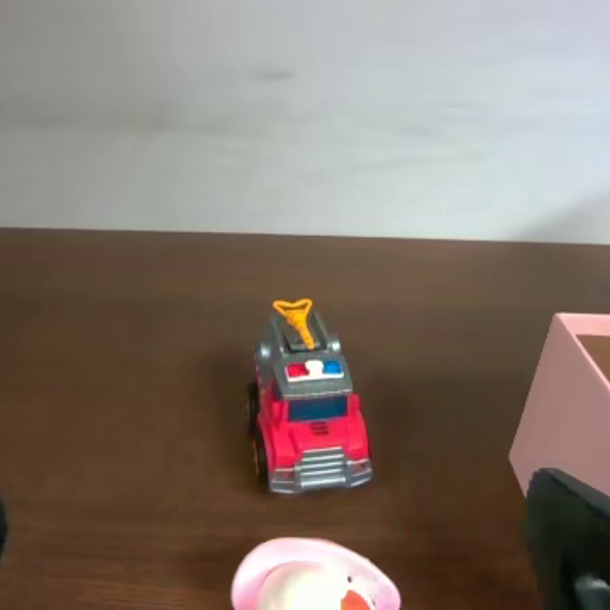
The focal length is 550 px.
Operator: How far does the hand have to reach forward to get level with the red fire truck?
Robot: 16.9 cm
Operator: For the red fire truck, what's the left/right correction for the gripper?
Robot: Right by 2.1 cm
